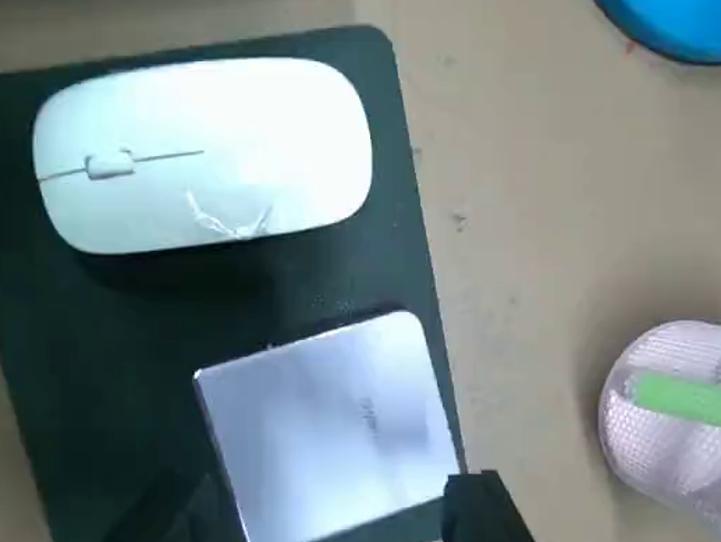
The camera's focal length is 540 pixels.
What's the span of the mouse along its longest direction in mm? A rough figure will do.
110 mm.
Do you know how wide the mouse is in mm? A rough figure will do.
57 mm.
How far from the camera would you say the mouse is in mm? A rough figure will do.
173 mm.
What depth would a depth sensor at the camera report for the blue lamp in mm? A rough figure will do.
212 mm.
